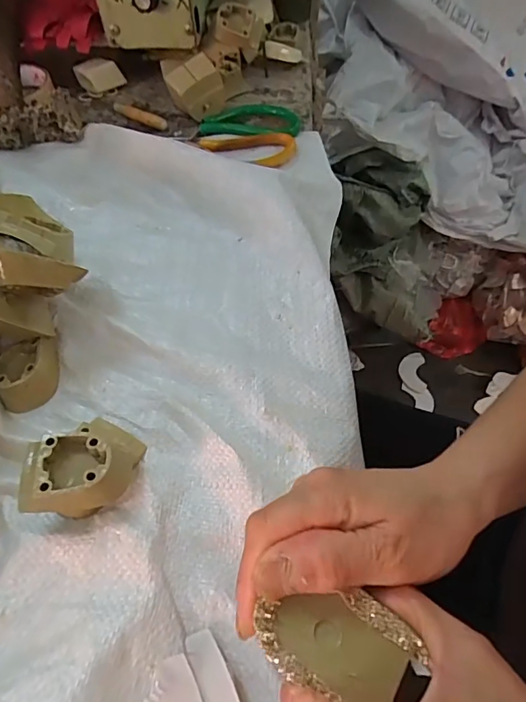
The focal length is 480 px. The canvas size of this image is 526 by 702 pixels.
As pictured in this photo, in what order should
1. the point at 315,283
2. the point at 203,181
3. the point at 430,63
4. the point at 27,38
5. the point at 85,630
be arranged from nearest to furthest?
the point at 85,630
the point at 315,283
the point at 203,181
the point at 27,38
the point at 430,63

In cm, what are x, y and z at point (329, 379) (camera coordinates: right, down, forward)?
(4.5, 2.0, 32.9)

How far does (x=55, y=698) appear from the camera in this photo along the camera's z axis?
0.214m

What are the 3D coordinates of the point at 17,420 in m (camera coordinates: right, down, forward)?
(-0.162, 0.046, 0.318)

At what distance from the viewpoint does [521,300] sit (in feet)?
3.460

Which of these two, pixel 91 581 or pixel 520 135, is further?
pixel 520 135

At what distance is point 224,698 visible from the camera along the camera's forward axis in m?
0.220

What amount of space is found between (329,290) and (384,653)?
0.803ft

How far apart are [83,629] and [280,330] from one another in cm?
21.7

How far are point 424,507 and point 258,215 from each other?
27.4cm

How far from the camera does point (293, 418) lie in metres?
0.304

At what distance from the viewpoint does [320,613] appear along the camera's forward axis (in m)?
0.186

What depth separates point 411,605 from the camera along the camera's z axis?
18.8 cm

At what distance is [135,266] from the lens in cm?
39.7

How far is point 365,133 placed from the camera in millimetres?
861

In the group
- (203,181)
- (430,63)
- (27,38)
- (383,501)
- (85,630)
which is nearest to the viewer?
(383,501)

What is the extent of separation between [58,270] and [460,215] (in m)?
0.913

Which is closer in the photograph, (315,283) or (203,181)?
(315,283)

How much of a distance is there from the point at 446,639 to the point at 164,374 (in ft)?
0.729

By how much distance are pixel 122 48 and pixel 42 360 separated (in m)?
0.409

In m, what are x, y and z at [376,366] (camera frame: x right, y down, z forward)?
(0.278, 0.037, 1.181)

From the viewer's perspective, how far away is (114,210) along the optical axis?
17.23 inches

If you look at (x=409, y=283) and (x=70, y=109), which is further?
(x=409, y=283)
